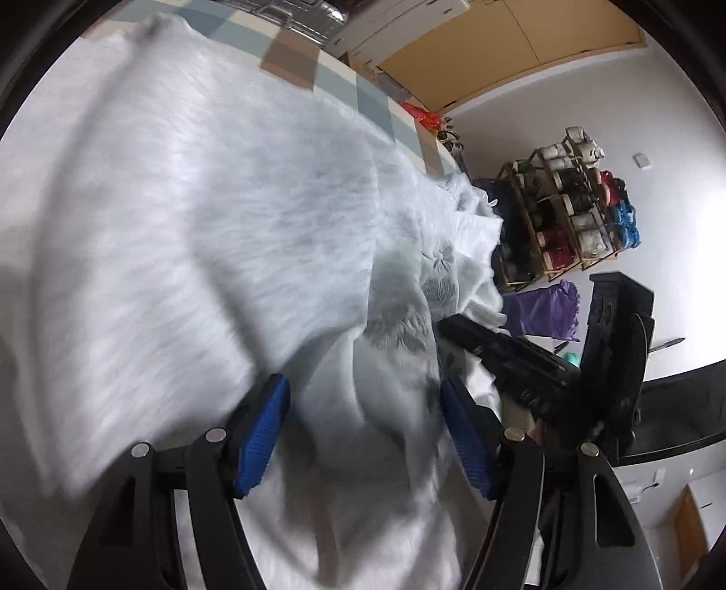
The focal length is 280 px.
Operator: what's the real distance pixel (512, 165) to the purple bag near (545, 313)
[A] 52.3 inches
[B] 86.1 inches
[C] 19.3 inches
[D] 31.7 inches
Robot: [D] 31.7 inches
Operator: What's the depth to pixel (559, 296)?
[A] 69.6 inches
[B] 43.8 inches
[C] 27.6 inches
[D] 17.3 inches
Robot: [B] 43.8 inches
Operator: what is distance of the purple bag near (545, 313) to the camera
[A] 44.1 inches
[B] 28.2 inches
Robot: [A] 44.1 inches
Operator: What is the range offset of pixel (281, 216) behind pixel (181, 216)?
[A] 1.4 inches
[B] 3.1 inches
Robot: [A] 1.4 inches
Operator: Which is at a greater distance from the camera, pixel (175, 433) or pixel (263, 189)?
[A] pixel (263, 189)
[B] pixel (175, 433)
Robot: [A] pixel (263, 189)
Operator: At what distance from the camera does pixel (469, 129) appear?
[A] 100.9 inches
[B] 66.1 inches
[C] 154.0 inches
[D] 235.0 inches
Robot: [B] 66.1 inches
Operator: Tell me the distance between pixel (175, 433) and pixel (181, 216).
[A] 3.6 inches
[B] 1.7 inches
[C] 2.5 inches
[D] 5.4 inches
Robot: [A] 3.6 inches
